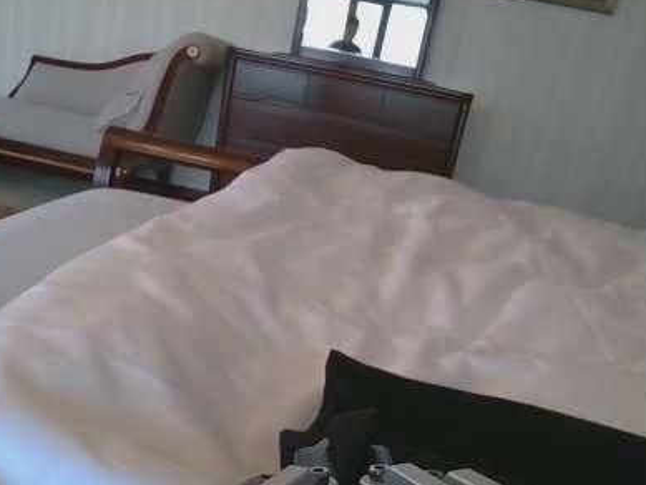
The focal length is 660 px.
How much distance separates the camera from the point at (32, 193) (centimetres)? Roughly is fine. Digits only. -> 323
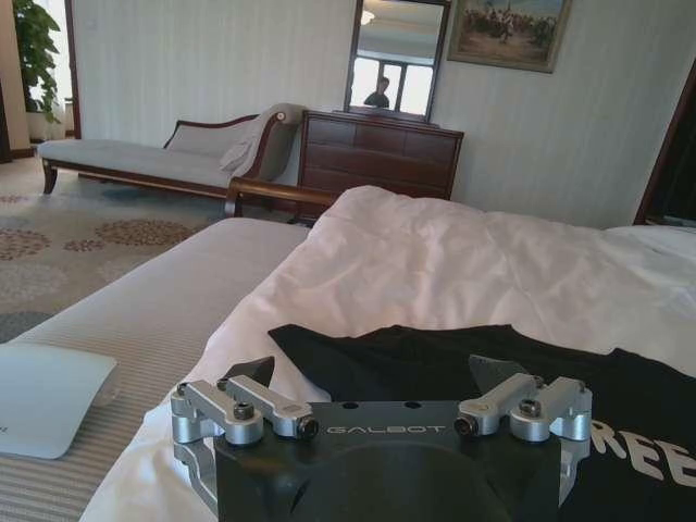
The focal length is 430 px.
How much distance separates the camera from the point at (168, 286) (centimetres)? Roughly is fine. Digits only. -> 105
